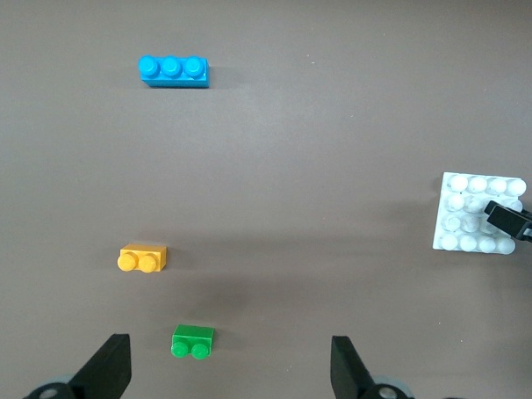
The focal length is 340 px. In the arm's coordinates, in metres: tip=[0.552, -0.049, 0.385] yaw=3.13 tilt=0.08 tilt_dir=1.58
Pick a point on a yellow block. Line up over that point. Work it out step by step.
Yellow block: pixel (142, 258)
Spot straight below the gripper: (247, 213)
Gap right in the picture ≈ -0.157 m
Gap up in the picture ≈ -0.057 m
Picture right, in the arm's axes = (cos(yaw), sin(yaw)) = (cos(3.13), sin(3.13)) = (-1.000, 0.012)
Picture up, in the arm's axes = (-sin(yaw), cos(yaw)) = (-0.012, -1.000)
Move = gap right · picture right + gap up · picture up = -0.157 · (-1.000, 0.012) + (-0.057) · (-0.012, -1.000) = (0.158, 0.055) m
Goal = tip + move = (0.552, -0.049) + (0.158, 0.055) = (0.710, 0.006) m
Length of the move = √(0.158² + 0.055²) = 0.167 m
Lined up already (within 0.02 m)? 0.167 ≥ 0.02, so no
